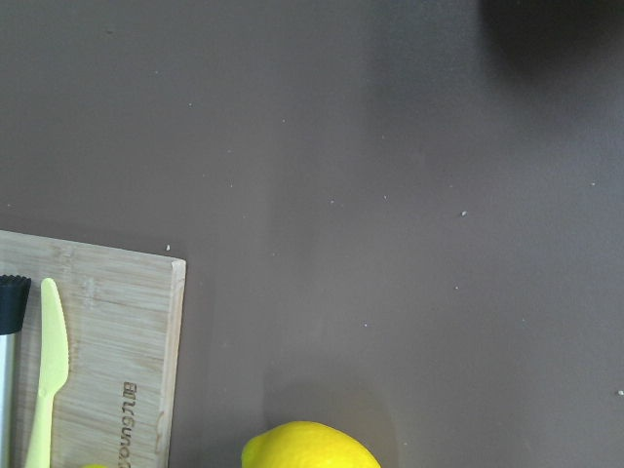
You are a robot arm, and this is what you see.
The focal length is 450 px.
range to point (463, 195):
0.262 metres
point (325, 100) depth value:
0.282 metres
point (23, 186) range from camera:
0.343 metres
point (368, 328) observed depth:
0.277 metres
